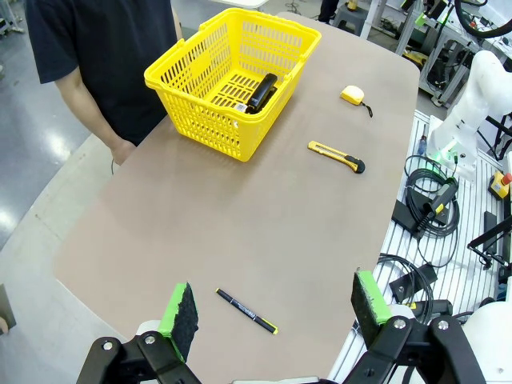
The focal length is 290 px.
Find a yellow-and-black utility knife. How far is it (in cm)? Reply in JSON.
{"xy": [349, 160], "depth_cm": 65.0}
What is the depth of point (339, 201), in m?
0.611
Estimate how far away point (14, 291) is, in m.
1.213
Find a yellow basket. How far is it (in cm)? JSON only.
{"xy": [210, 72], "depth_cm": 68.4}
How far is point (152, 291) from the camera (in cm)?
49.9
